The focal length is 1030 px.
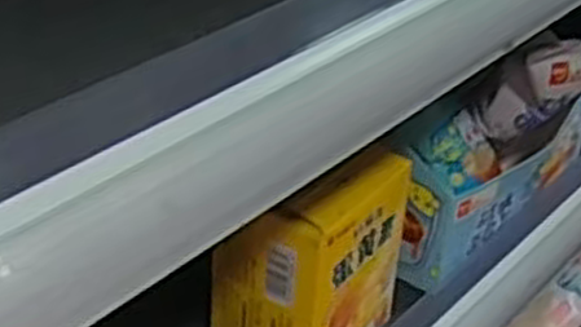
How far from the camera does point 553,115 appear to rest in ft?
2.126

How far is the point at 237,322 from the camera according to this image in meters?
0.529

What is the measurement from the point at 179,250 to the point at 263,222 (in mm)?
186

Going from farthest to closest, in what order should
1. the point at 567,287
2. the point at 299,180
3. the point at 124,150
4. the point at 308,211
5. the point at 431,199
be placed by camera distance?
the point at 567,287, the point at 431,199, the point at 308,211, the point at 299,180, the point at 124,150

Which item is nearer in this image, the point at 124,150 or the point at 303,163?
the point at 124,150

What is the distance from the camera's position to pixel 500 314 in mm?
625

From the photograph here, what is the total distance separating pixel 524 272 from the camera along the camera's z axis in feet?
2.119

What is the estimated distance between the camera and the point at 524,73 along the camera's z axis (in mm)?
646

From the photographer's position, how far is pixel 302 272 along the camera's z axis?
48.9cm

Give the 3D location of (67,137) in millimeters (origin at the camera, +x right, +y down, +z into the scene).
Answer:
(-63, -7, 292)

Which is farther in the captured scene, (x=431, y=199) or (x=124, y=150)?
(x=431, y=199)

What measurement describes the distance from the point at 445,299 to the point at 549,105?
14.2 centimetres

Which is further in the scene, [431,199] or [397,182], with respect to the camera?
[431,199]

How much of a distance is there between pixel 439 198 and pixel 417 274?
0.167 feet

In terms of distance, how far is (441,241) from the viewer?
0.585 meters

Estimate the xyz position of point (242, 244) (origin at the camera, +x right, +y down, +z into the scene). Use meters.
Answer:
(-0.024, 0.040, 0.505)

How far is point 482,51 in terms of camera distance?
17.50 inches

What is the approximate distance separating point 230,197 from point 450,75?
0.139 m

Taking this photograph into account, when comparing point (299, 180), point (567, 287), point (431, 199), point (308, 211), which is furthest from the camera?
point (567, 287)

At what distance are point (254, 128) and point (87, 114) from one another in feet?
0.191

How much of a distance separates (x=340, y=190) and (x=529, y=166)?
0.194m

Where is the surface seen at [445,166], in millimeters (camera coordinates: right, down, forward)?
(97, 2, 641)

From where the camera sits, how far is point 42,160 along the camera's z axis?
282 mm
